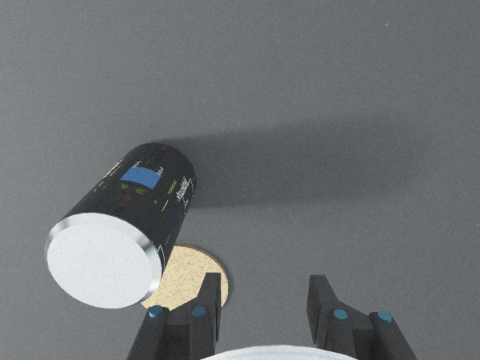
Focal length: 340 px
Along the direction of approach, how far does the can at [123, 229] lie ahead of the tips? 3.6 cm
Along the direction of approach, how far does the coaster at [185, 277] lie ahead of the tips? 15.8 cm
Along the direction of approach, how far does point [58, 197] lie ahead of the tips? 16.3 cm
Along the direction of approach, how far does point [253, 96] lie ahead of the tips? 15.2 cm
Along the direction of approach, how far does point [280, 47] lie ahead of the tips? 15.0 cm
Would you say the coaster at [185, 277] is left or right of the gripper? left
